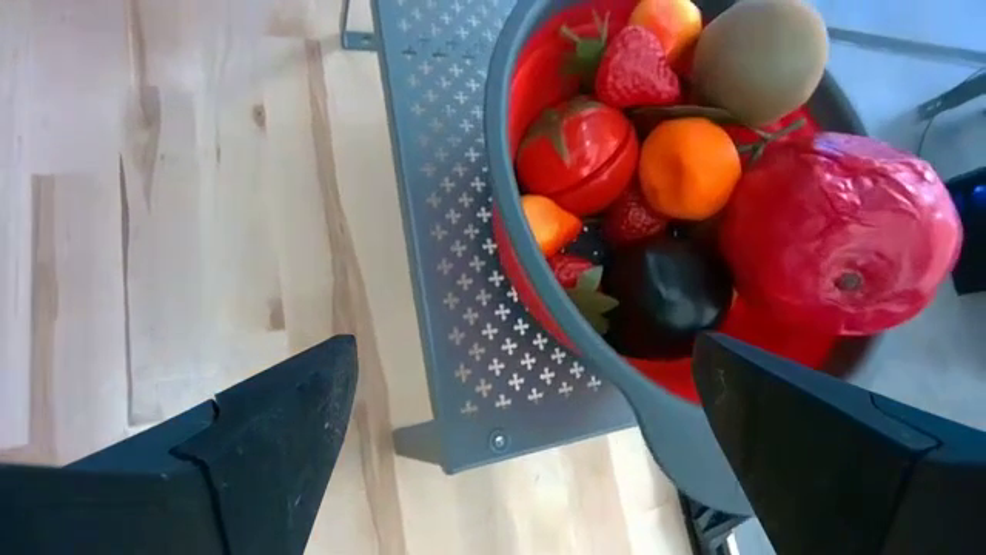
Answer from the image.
Someone sees this photo directly on a screen. Which half, left or right, should they look at to find the dark plum at pixel (664, 293)?
Right
In a Cartesian frame with y pointing up over the image, would subtracting the y of the kiwi at pixel (757, 56) from the y of the dark plum at pixel (664, 293) give a negative or positive number?
Negative
Nudging the kiwi at pixel (757, 56) sideways with fingers on its left side in the camera's view: away from the gripper or toward the gripper?
Away from the gripper
To centre the kiwi at pixel (757, 56) in the frame, would a left or right pan of the camera help?
Right
